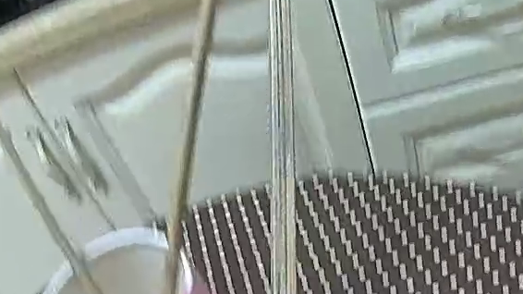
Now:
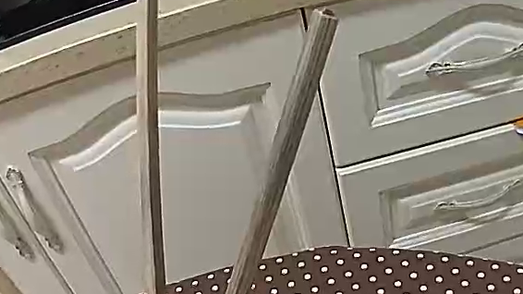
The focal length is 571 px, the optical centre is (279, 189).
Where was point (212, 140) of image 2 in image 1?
[242, 86]
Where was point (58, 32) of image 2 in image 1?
out of view
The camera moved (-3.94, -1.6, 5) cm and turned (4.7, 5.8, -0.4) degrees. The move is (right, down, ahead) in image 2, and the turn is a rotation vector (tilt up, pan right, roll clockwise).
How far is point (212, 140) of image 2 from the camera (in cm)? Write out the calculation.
Match in image 1: (242, 86)
Lens distortion: small
With the camera's turn undone = (242, 86) rotated by (-4.7, -5.8, 0.4) degrees = (185, 132)
Disparity in x = 185 − 212 = -27 px
Pixels from centre = 185 − 279 = -94 px
Depth = (focal length × move right − pixels from centre × move ahead) ÷ disparity = (571 × (-3.94) − (-94) × 5) ÷ (-27) = (-2249.74 − (-470)) ÷ (-27) = -1779.74 ÷ (-27) = 65.9 cm
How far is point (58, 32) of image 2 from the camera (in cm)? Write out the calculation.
Match in image 1: out of view, so can't triangulate
Depth ≈ 58.8 cm
